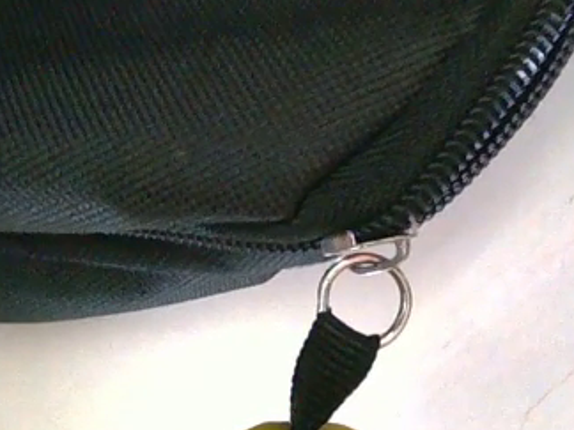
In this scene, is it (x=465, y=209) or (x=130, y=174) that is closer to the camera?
(x=130, y=174)

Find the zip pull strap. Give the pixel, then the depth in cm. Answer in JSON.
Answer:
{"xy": [326, 374], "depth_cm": 9.6}

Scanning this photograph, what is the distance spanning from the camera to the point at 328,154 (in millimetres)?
109

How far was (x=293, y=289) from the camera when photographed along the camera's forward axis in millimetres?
162

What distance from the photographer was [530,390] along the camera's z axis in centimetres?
17.4

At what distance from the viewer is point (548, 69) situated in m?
0.104

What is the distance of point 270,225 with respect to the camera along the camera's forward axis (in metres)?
0.110

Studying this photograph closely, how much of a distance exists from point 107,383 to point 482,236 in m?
0.094

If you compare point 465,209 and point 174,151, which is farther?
point 465,209

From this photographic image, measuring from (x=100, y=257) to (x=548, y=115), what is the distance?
0.107 meters

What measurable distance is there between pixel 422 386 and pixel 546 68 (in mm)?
92

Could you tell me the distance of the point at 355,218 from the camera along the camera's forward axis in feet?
0.341

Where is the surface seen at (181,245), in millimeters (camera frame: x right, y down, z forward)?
(-20, 6, 131)

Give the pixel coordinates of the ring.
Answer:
(364, 296)

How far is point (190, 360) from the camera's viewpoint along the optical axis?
16.1cm

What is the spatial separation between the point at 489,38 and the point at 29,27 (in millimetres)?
79

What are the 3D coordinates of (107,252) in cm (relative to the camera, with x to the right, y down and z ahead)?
(-3.4, 0.7, 13.2)

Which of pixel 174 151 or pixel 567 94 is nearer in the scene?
pixel 174 151

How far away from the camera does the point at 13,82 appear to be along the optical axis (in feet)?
0.365
